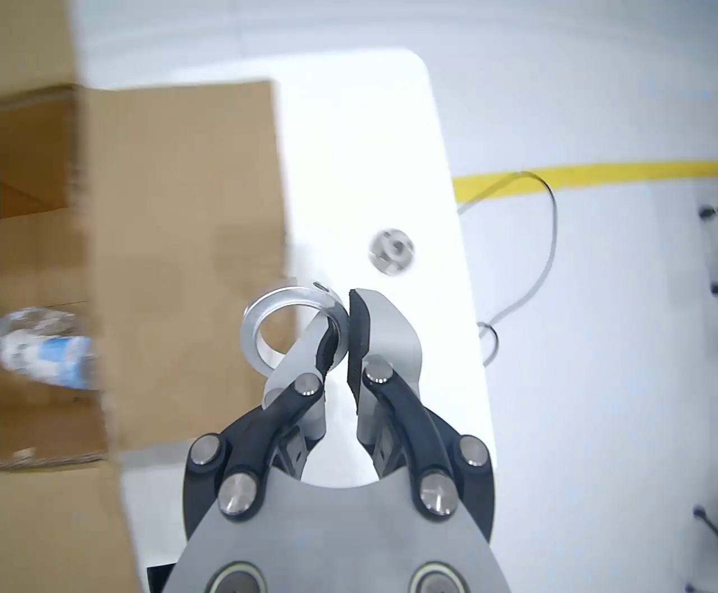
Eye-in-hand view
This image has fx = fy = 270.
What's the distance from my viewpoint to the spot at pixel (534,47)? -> The depth is 43 in.
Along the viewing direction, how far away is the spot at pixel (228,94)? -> Roughly 7 in.
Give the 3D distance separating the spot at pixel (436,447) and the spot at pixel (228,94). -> They're about 9 in apart.
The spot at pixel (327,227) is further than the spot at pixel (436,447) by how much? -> Around 11 in, I think.
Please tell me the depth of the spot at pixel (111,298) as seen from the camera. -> That's 6 in.
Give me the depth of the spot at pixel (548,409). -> The spot at pixel (548,409) sits about 39 in away.
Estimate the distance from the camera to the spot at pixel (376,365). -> 3 in.
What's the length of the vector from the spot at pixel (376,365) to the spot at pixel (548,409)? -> The distance is about 48 in.
